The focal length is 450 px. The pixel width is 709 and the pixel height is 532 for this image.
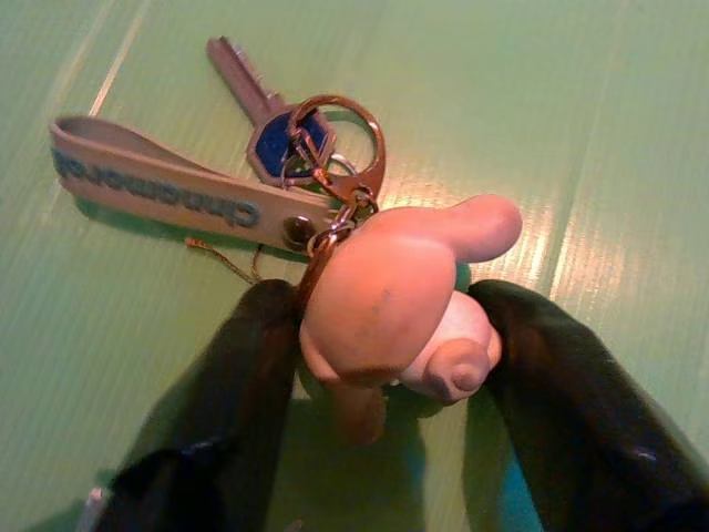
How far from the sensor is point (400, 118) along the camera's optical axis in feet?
0.415

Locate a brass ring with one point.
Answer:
(376, 137)

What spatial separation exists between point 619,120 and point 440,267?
0.087 meters

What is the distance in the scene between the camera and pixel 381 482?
0.324 ft

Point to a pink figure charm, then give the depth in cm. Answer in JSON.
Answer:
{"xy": [388, 290], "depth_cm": 7.8}

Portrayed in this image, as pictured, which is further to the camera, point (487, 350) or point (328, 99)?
point (328, 99)

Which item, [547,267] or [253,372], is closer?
[253,372]

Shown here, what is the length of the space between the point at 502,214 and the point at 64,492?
11.5 centimetres

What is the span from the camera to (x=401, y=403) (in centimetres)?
10.4

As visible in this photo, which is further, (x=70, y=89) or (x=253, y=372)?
(x=70, y=89)

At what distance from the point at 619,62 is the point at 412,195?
0.077m

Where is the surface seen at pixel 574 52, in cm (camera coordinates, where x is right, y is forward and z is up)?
(6.4, 13.4, 6.2)

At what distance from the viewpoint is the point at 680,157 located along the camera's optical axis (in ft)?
0.413

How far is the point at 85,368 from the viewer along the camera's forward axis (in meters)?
0.109

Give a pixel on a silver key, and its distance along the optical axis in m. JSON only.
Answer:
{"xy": [235, 75], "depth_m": 0.124}

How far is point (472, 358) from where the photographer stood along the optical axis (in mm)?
79

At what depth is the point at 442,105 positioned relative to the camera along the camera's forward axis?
12.8 cm

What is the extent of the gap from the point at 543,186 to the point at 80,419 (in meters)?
0.131

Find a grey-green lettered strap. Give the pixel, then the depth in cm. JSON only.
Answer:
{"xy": [156, 184], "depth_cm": 10.6}

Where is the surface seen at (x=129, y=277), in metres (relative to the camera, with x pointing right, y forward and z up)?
(-0.058, 0.114, -0.004)

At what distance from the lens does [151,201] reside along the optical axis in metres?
0.108
